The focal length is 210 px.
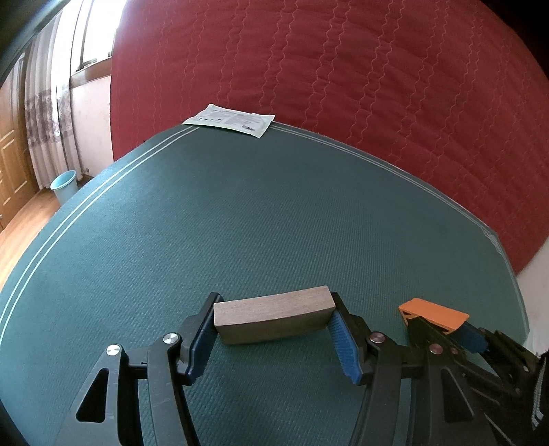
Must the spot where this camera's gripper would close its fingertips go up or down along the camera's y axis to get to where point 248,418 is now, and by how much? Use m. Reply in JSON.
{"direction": "down", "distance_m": 0.063}

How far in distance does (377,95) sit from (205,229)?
416 mm

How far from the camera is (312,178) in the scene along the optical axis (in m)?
0.253

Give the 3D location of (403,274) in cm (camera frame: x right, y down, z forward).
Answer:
(12.5, 3.3, 17.8)

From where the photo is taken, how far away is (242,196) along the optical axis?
0.206 m

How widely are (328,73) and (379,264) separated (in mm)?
377

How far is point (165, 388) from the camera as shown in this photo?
0.047 meters

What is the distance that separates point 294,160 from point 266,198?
10.3 cm

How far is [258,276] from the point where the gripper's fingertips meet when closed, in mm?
24

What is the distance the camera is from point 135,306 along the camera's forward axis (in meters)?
0.113

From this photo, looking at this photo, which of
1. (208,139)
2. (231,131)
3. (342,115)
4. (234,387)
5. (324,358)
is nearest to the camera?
(234,387)

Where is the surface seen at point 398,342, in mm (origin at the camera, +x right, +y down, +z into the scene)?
(96, 79, 129)

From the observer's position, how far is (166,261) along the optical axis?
0.463ft

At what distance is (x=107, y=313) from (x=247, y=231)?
129 mm

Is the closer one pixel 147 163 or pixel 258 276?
pixel 258 276

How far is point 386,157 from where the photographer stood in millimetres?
397

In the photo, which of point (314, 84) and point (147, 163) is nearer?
point (147, 163)

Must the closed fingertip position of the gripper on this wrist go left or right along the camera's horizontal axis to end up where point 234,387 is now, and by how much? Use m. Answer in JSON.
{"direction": "left", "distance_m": 0.023}

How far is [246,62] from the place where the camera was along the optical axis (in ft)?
1.065

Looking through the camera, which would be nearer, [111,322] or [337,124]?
[111,322]

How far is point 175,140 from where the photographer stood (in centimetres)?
26.6

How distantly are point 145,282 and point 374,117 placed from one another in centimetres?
46.7

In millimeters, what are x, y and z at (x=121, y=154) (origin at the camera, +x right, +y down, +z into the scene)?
(-519, -293, 534)

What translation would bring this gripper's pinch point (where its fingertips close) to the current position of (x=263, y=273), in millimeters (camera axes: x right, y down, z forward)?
(-8, -11, 22)

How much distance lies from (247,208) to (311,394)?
16.2 cm

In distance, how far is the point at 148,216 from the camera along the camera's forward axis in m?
0.165

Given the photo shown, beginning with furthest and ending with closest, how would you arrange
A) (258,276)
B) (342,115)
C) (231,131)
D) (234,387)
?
(342,115)
(231,131)
(258,276)
(234,387)
